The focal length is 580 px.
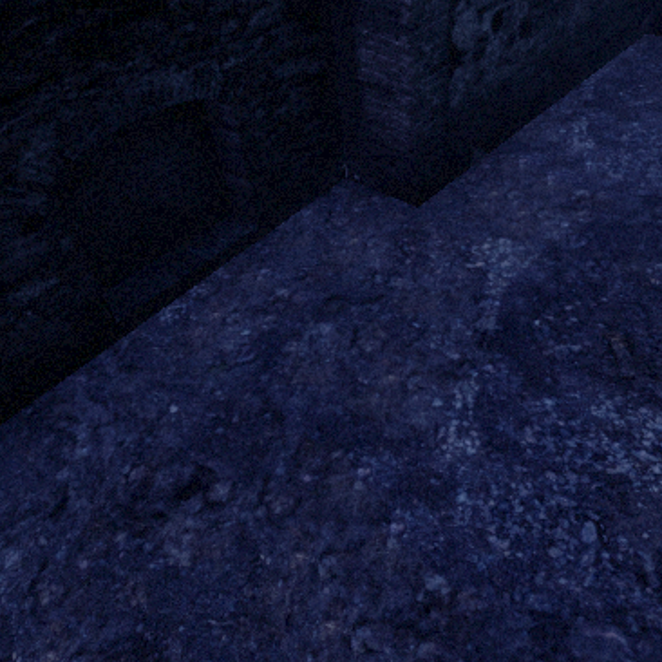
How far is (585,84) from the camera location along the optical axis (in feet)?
19.8

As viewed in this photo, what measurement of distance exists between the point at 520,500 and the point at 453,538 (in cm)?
40

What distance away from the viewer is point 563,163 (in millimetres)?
5107

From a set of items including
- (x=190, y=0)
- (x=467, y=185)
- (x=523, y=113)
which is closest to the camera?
(x=190, y=0)

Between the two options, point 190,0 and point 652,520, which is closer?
point 652,520

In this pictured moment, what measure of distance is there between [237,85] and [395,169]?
61.0 inches

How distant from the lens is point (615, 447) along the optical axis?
3309 millimetres

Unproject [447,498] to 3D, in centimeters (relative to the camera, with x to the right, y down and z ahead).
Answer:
(58, 84, 320)

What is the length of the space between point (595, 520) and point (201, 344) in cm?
256

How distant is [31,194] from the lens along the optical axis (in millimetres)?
3166

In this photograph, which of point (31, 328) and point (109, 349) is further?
point (109, 349)

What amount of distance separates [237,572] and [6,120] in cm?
266

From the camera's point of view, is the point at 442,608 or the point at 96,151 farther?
the point at 96,151

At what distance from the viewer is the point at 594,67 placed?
20.0ft

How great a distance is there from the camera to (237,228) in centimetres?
478

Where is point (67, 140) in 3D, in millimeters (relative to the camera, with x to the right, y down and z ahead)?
(-1560, -1132, 3165)

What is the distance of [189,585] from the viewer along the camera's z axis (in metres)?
3.02

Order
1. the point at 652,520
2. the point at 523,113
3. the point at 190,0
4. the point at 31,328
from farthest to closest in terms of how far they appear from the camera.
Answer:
the point at 523,113 > the point at 31,328 > the point at 190,0 > the point at 652,520

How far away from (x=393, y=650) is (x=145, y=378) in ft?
7.26

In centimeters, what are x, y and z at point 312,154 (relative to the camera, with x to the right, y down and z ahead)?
(-18, -154, 485)

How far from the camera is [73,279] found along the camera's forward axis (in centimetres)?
367

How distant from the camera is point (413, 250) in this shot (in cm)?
455

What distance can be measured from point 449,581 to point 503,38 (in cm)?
404
